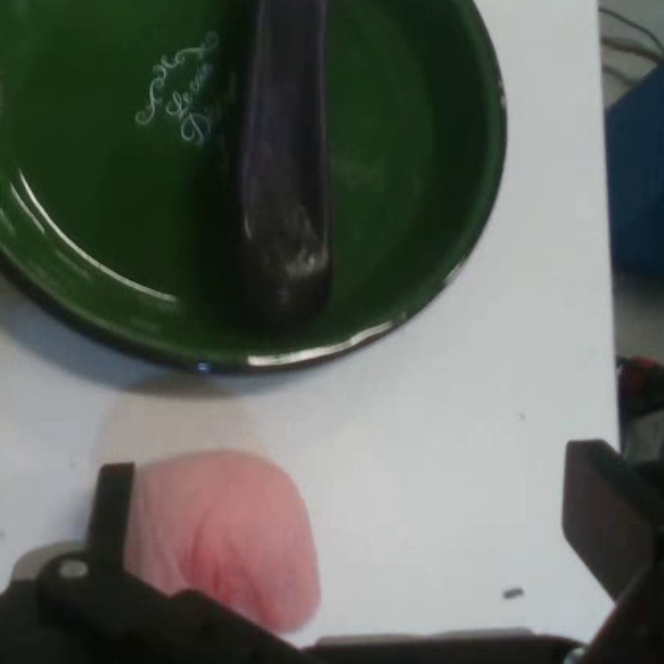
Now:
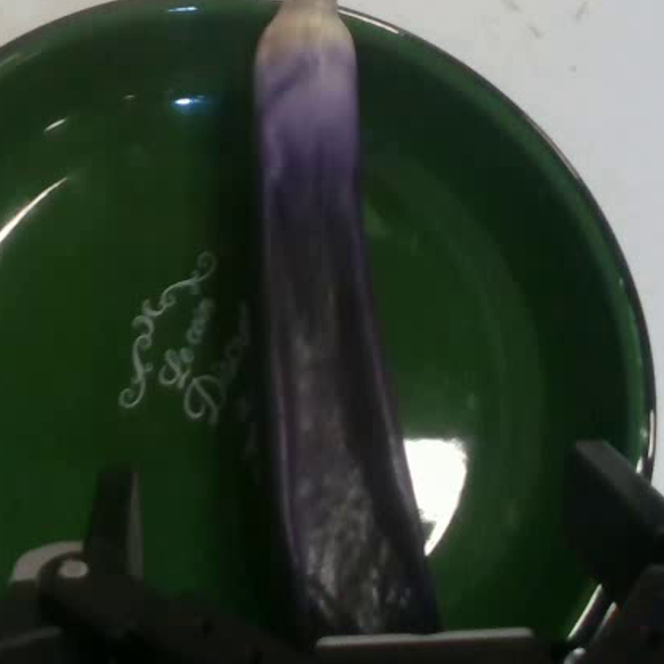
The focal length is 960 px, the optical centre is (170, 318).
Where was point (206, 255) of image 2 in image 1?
[212, 34]
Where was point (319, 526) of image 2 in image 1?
[263, 195]
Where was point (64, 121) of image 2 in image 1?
out of view
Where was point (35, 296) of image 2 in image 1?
[86, 36]
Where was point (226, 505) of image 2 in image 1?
[199, 199]
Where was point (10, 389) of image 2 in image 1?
[59, 94]
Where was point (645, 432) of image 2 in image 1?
[492, 183]
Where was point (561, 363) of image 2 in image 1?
[445, 146]
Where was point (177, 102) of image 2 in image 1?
out of view
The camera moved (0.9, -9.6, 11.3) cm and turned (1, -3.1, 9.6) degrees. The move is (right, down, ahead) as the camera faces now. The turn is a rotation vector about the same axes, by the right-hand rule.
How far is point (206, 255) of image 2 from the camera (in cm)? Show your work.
Same point in image 1: (212, 34)
Lens distortion: small
Corrected for the turn = (212, 34) rotated by (-1, 3.1, -9.6) degrees = (217, 44)
Shift in y = 44 − 255 = -211 px
Pixels from centre = 44 − 318 = -274 px
Depth = (focal length × move down − pixels from centre × move ahead) ÷ shift = (960 × (-9.6) − (-274) × 11.3) ÷ (-211) = (-9216 − (-3096.2)) ÷ (-211) = -6119.8 ÷ (-211) = 29.0 cm
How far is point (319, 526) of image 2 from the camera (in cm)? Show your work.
Same point in image 1: (263, 195)
Lens distortion: small
Corrected for the turn = (263, 195) rotated by (-1, 3.1, -9.6) degrees = (295, 193)
Shift in y = 193 − 526 = -333 px
Pixels from centre = 193 − 318 = -125 px
Depth = (focal length × move down − pixels from centre × move ahead) ÷ shift = (960 × (-9.6) − (-125) × 11.3) ÷ (-333) = (-9216 − (-1412.5)) ÷ (-333) = -7803.5 ÷ (-333) = 23.4 cm
